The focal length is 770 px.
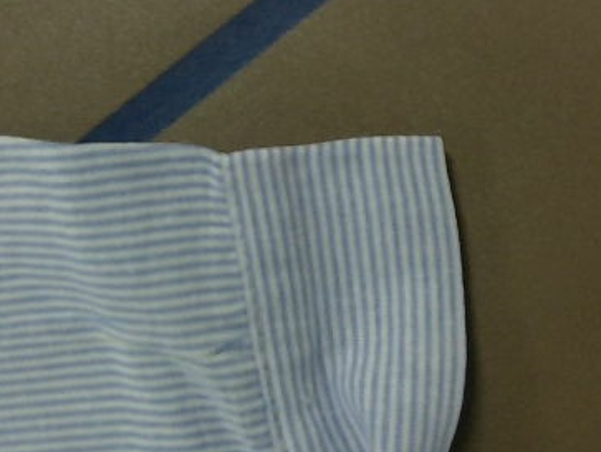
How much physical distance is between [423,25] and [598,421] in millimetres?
88

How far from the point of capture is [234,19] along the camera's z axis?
16.4cm

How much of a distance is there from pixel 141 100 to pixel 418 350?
80 mm

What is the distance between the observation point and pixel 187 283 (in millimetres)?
166

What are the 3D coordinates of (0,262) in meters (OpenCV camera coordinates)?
(-0.067, 0.008, 0.171)

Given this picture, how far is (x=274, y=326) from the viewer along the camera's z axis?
6.43 inches

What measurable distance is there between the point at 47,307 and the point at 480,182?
0.322ft

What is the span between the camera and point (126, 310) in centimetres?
16.7

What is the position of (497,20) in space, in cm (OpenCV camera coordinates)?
(4.1, -4.3, 15.7)

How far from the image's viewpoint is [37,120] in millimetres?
171

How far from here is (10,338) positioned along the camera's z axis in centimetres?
17.2

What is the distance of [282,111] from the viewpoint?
0.538ft

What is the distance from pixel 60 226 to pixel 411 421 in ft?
0.277

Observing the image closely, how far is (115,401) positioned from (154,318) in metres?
0.020

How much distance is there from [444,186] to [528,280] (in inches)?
1.02

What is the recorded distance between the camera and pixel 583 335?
6.23 inches

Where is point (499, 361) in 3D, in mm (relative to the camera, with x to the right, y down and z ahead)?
(41, 28, 160)

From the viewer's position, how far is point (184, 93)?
0.546ft
